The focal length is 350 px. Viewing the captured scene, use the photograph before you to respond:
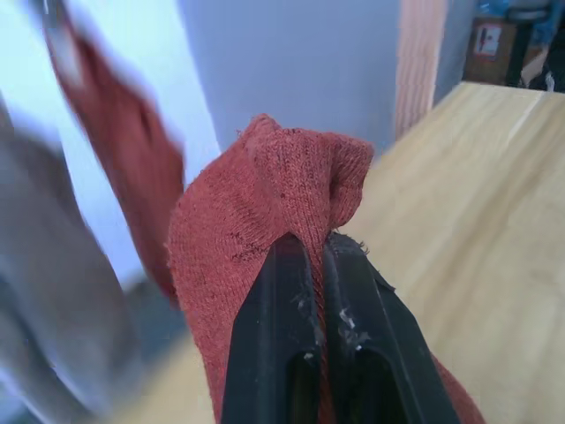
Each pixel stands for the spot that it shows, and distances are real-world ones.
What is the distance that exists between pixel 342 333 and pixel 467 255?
0.715 ft

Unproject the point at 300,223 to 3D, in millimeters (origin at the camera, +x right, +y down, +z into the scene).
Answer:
(5, 3, 84)

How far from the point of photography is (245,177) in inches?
4.41

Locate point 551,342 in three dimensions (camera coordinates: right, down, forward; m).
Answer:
(0.152, 0.074, 0.189)

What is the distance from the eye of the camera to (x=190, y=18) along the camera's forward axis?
93.4 centimetres

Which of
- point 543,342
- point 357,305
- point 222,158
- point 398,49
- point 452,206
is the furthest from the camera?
point 398,49

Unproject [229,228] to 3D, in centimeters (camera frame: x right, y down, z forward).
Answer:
(-1.7, 0.6, 11.3)

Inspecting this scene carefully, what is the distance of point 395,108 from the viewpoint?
44.2cm

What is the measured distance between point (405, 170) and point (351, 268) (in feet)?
0.909

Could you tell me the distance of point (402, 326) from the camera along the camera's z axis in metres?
0.064

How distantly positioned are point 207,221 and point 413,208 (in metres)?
0.210

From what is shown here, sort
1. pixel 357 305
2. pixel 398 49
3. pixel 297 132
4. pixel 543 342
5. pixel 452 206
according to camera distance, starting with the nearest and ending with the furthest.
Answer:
pixel 357 305
pixel 297 132
pixel 543 342
pixel 452 206
pixel 398 49

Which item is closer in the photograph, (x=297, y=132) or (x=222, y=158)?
(x=297, y=132)

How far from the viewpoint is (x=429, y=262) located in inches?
9.48

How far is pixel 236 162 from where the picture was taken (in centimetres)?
12.1

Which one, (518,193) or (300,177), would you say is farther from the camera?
(518,193)

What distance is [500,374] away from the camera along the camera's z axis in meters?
0.181

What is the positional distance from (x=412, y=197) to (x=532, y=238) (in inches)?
3.56

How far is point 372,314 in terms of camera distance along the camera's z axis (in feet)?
0.206

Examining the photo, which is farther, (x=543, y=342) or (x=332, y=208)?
(x=543, y=342)

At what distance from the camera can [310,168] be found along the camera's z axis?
85 mm

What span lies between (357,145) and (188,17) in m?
1.015
